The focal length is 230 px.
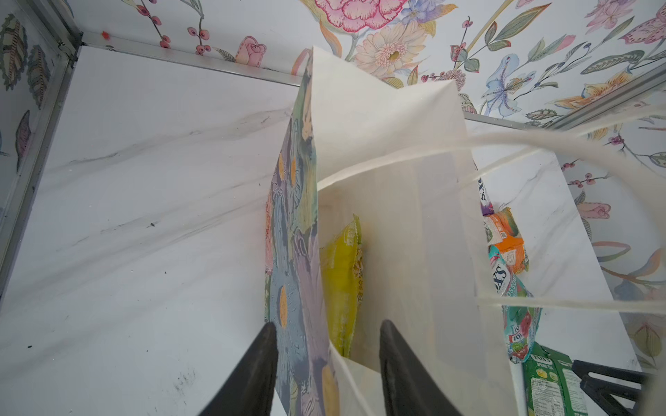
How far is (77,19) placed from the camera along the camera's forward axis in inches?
14.15

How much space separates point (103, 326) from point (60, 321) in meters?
0.041

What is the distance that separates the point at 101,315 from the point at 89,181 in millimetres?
160

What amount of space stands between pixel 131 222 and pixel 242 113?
0.729 feet

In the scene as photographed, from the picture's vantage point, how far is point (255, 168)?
0.381 metres

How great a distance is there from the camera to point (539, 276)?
519mm

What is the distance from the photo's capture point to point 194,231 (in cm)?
32.5

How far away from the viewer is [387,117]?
0.591ft

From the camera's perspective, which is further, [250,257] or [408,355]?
[250,257]

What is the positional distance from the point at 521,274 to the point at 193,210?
64.4cm

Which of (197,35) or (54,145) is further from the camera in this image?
(197,35)

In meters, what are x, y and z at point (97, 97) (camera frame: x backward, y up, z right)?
(-0.336, 0.140, -0.334)

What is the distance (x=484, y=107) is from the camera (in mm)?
657

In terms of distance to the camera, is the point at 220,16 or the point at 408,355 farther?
the point at 220,16

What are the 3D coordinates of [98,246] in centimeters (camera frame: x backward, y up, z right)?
(-28.6, -5.1, -28.3)

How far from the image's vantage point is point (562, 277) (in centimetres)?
54.4

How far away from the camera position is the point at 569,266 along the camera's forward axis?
22.21 inches

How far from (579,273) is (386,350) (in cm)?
76.8

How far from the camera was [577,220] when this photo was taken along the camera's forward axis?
633 millimetres

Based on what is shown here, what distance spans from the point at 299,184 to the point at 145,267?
0.287 meters

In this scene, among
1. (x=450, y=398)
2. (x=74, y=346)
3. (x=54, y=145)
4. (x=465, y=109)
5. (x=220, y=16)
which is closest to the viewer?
(x=450, y=398)

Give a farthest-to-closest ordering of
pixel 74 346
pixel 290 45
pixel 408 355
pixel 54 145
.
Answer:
pixel 290 45
pixel 54 145
pixel 74 346
pixel 408 355

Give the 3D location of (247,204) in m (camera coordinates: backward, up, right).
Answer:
(-0.360, -0.003, -0.126)

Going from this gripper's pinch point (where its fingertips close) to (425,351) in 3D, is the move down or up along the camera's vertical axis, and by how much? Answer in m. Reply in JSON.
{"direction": "down", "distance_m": 0.044}

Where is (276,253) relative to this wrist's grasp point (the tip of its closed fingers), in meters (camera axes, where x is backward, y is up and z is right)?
(-0.111, 0.009, -0.046)

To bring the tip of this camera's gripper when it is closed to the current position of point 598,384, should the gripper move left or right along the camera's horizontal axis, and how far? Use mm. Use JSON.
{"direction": "right", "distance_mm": 311}

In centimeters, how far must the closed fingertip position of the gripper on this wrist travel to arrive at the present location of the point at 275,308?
12.8
